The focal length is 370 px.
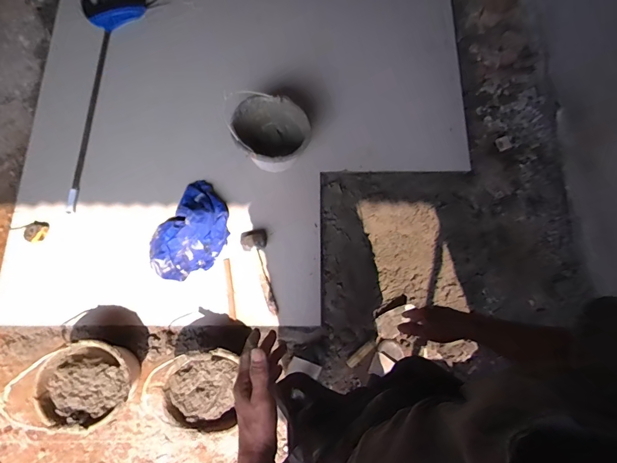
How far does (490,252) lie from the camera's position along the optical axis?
53.58 inches

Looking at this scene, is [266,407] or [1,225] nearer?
[266,407]

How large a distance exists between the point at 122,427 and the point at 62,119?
4.041ft

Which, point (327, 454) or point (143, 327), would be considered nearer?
point (327, 454)

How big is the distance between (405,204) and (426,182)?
11.5 centimetres

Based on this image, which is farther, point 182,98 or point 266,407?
point 182,98

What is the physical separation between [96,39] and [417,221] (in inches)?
62.14

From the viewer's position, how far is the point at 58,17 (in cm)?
168.5

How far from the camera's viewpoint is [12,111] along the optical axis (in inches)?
62.53

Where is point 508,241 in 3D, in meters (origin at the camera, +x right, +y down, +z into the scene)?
(0.756, 0.037, 1.391)

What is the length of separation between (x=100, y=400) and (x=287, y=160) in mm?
975

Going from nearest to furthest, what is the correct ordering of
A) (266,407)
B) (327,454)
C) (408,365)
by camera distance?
(266,407) < (327,454) < (408,365)

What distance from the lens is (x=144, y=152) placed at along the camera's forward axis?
1.54 meters

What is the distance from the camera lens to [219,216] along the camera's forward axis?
139.7 centimetres

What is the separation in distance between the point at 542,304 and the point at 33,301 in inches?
73.08

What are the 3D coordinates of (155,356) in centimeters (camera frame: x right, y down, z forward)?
(-55.0, 44.9, 132.1)

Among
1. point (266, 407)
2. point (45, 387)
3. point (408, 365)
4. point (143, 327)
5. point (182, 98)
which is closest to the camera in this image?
point (266, 407)

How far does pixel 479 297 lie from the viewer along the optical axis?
1.34m

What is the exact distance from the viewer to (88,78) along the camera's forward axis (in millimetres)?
1564

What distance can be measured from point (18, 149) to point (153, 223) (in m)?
0.69

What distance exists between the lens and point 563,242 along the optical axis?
52.83 inches

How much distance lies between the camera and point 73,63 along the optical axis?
159.6 centimetres

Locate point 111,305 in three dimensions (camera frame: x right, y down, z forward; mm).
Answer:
(-725, 271, 1356)
